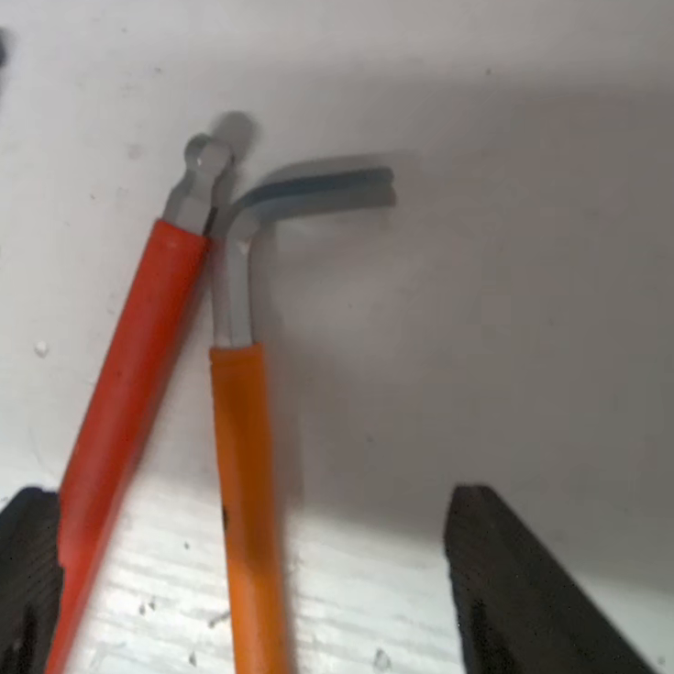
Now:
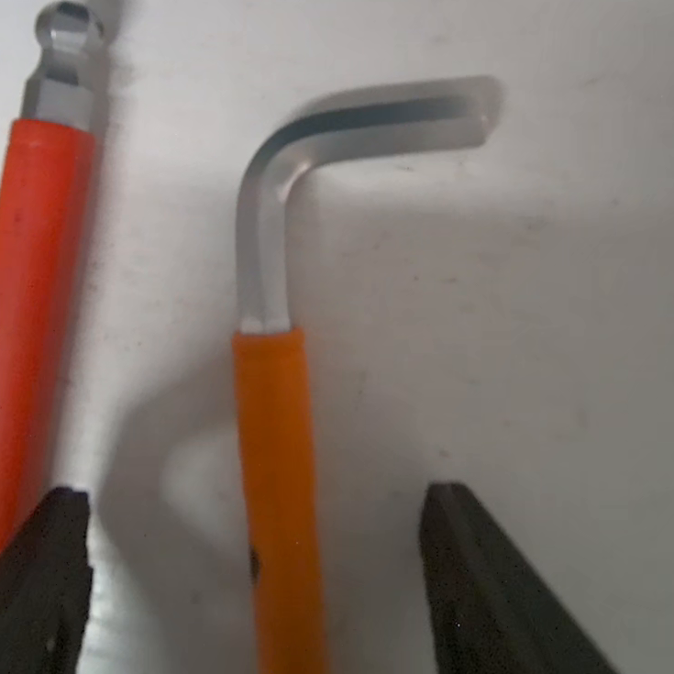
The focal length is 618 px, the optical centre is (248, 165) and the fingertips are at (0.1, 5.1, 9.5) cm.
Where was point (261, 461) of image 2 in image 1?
[232, 442]
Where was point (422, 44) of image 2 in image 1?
[355, 126]
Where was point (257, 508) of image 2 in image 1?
[228, 475]
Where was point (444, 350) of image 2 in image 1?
[370, 359]
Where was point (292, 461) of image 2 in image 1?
[258, 440]
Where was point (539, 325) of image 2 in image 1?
[440, 341]
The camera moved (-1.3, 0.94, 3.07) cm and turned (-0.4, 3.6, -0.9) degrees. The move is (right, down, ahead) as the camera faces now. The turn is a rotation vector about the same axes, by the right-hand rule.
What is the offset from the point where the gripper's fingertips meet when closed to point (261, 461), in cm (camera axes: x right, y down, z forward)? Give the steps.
Same point in image 1: (232, 442)
Lens distortion: small
Without the rotation = (232, 442) rotated by (0.4, -3.6, 0.9) degrees = (189, 437)
Shift in x = 189 − 261 = -72 px
Pixels from centre = 189 − 248 = -59 px
Depth = (focal length × move right − pixels from centre × move ahead) ÷ shift = (618 × (-1.3) − (-59) × 3.07) ÷ (-72) = (-803.4 − (-181.13)) ÷ (-72) = -622.27 ÷ (-72) = 8.6 cm
Right of the camera ≈ 0.2 cm
Down from the camera ≈ 3.9 cm
Offset = (right, down, depth) − fingertips = (0.2, 3.9, 8.6) − (0.1, 5.1, 9.5) = (0.1, -1.2, -0.9) cm
Between the fingers? maybe
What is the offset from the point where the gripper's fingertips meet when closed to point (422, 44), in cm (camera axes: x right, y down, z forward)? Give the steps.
Same point in image 1: (355, 126)
Lens distortion: small
Without the rotation = (355, 126) rotated by (0.4, -3.6, 0.9) degrees = (316, 123)
Shift in x = 316 − 422 = -106 px
Pixels from centre = 316 − 248 = 68 px
Depth = (focal length × move right − pixels from centre × move ahead) ÷ shift = (618 × (-1.3) − 68 × 3.07) ÷ (-106) = (-803.4 − 208.76) ÷ (-106) = -1012.16 ÷ (-106) = 9.5 cm
Right of the camera ≈ 2.7 cm
Down from the camera ≈ -1.7 cm
Offset = (right, down, depth) − fingertips = (2.7, -1.7, 9.5) − (0.1, 5.1, 9.5) = (2.6, -6.8, 0.0) cm
Between the fingers? no
